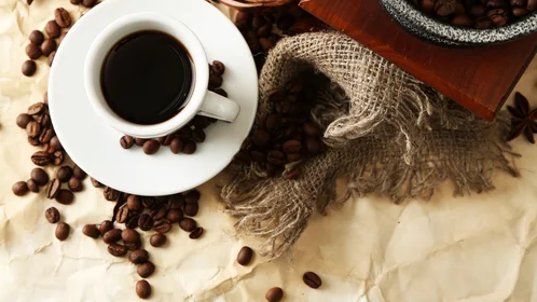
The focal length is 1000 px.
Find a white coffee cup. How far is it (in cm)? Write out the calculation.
Location: (198, 77)
Opposite edges: (92, 44), (237, 115)
Apparent size = √((237 − 92)² + (115 − 44)²) = 161 px
Real size ≈ 8.8 cm
Distance = focal length × real size / apparent size = 1000 × 8.8 / 161 = 54.7 cm
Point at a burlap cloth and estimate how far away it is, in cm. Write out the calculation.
Location: (362, 140)
Opposite edges: (224, 186), (500, 119)
Apparent size = √((500 − 224)² + (186 − 119)²) = 284 px
Real size ≈ 17.5 cm
Distance = focal length × real size / apparent size = 1000 × 17.5 / 284 = 61.6 cm
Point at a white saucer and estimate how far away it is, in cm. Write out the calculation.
Location: (106, 140)
Opposite edges: (69, 155), (239, 35)
Apparent size = √((239 − 69)² + (155 − 35)²) = 208 px
Real size ≈ 12.4 cm
Distance = focal length × real size / apparent size = 1000 × 12.4 / 208 = 59.6 cm
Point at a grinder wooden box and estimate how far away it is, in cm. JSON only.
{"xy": [393, 42], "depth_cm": 55.6}
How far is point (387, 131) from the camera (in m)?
0.61
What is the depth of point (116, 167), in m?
0.59
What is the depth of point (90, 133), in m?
0.59
